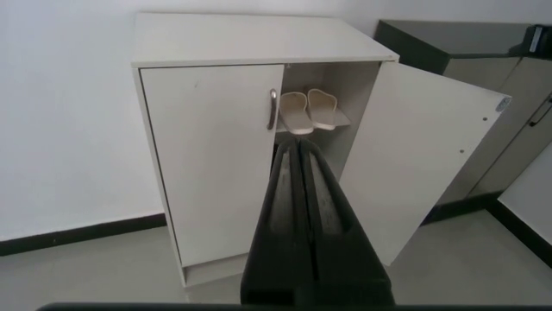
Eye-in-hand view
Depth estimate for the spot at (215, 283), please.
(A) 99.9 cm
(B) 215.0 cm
A
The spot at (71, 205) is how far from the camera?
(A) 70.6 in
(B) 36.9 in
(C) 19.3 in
B
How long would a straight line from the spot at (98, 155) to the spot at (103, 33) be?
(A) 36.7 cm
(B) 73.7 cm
A
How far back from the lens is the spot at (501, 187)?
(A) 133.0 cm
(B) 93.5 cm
A
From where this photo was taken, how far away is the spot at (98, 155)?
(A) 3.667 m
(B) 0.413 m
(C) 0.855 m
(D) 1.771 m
C
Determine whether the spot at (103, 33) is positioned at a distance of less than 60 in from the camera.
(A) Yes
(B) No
A
